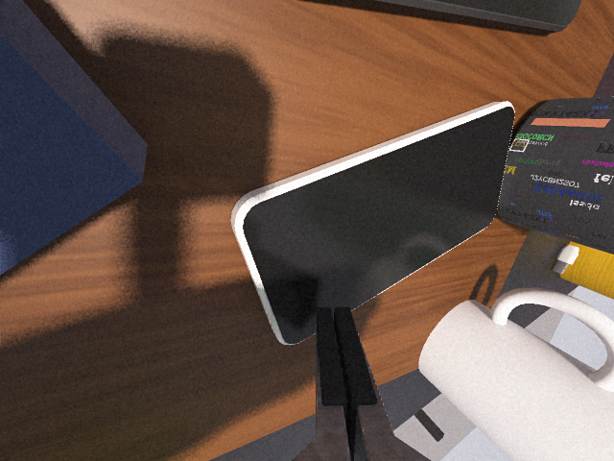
Find the depth of the mug at (525, 378). Reply in plain English. Answer: 0.148 m, roughly.
What is the distance between the camera and the phone at (370, 217)? Reply in plain English. Answer: It's 0.105 m away.
Could you estimate how far the plug at (565, 257) is from the camera? Reply in plain English. Answer: Somewhere near 0.261 m.
Which is the far one, point (411, 264) or point (436, 372)? Reply in plain English. Answer: Point (436, 372), by depth.
What's the camera depth reading for point (542, 242)? Reply in plain English. Answer: Looks like 0.235 m.
What's the distance between the mug at (525, 378) and the plug at (565, 257)? Reply in plain English. Answer: Straight line: 0.185 m.
